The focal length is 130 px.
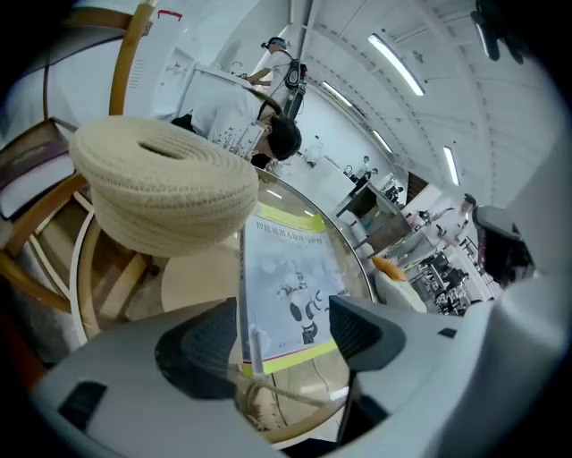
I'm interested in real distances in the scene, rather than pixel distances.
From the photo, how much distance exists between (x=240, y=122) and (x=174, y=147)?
0.687ft

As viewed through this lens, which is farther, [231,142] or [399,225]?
[399,225]

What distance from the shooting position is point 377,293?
49.39 inches

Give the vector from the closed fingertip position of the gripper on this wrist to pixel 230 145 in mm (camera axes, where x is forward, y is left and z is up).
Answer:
(173, 132, 257)

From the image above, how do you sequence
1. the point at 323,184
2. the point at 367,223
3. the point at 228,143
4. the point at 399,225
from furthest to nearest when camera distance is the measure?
the point at 323,184 → the point at 367,223 → the point at 399,225 → the point at 228,143

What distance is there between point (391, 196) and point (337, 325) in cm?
225.4

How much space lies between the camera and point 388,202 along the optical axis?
144.4cm

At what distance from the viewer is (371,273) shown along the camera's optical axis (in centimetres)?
152.8

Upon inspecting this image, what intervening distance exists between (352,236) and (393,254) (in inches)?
37.07

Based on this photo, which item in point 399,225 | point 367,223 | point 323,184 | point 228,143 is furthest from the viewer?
point 323,184

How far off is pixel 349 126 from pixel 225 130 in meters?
6.29

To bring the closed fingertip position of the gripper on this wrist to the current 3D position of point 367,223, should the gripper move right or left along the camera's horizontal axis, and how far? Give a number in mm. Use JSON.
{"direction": "right", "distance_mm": 1421}

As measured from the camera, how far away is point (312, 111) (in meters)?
4.28

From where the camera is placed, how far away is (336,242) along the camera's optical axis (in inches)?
17.56

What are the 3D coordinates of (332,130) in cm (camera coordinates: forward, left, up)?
(456.4, -206.6, 405.8)

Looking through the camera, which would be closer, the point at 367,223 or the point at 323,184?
the point at 367,223

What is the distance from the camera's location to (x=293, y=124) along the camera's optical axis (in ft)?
1.70

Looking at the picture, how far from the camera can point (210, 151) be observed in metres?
0.15

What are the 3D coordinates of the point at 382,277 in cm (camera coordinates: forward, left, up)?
(121.3, -108.5, -51.4)

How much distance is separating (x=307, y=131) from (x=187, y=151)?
624.5 cm

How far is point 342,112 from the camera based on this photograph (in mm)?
4003

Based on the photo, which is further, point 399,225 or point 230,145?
point 399,225

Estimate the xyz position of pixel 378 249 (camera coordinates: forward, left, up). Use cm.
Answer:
(165.3, -135.3, -26.8)

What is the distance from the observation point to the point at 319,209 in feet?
1.71

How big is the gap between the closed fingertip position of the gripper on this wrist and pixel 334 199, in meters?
3.50

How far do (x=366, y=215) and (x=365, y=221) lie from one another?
13.8cm
